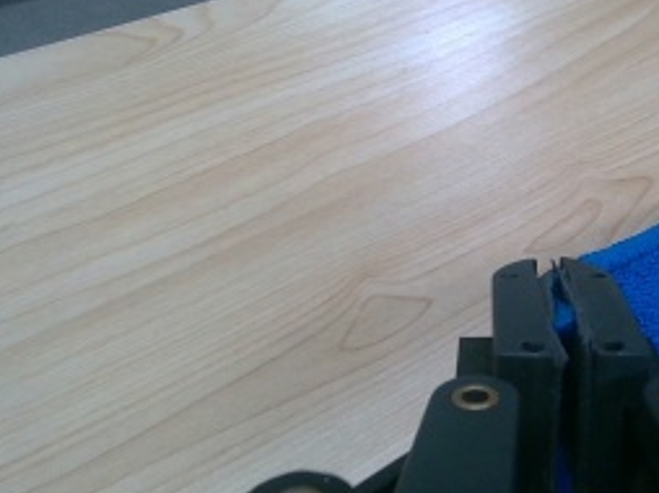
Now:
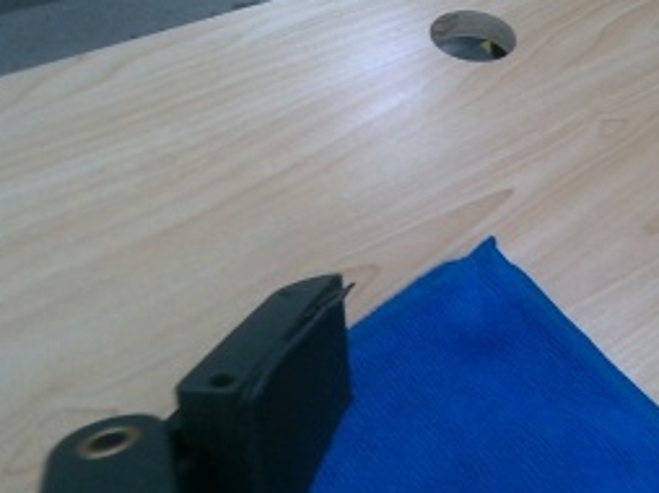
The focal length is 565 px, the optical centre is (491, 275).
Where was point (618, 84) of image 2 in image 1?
out of view
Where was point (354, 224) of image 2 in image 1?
[617, 136]
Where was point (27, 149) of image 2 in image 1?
[287, 53]
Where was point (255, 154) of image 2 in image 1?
[503, 66]
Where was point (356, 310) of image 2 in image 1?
[640, 218]
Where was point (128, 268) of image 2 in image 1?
[408, 167]
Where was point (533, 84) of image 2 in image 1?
out of view
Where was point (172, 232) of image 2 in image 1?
[442, 135]
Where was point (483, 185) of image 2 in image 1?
out of view
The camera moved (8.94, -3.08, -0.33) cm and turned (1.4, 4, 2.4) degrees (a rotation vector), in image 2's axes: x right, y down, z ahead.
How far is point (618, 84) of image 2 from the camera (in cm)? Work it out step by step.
Match in image 1: out of view, so can't triangulate
Estimated depth ≈ 31.2 cm
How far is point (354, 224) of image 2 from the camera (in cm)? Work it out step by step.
Match in image 1: (617, 136)
Lens distortion: small
Corrected for the turn = (617, 136) rotated by (-1.4, -4, -2.4) degrees = (570, 148)
Disparity in x = 570 - 354 = 216 px
Pixels from centre = 570 - 491 = 79 px
Depth = (focal length * move right - pixels from centre * move ahead) / disparity = (565 * 8.94 - 79 * (-0.33)) / 216 = (5051.1 - (-26.07)) / 216 = 5077.17 / 216 = 23.5 cm
